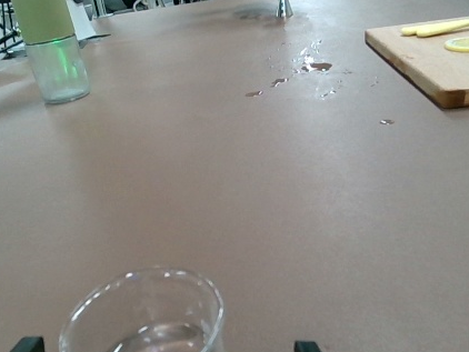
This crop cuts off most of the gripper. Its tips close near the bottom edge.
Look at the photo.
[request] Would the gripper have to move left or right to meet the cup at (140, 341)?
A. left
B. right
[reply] A
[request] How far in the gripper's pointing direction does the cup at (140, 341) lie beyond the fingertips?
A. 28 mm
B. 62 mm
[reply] A
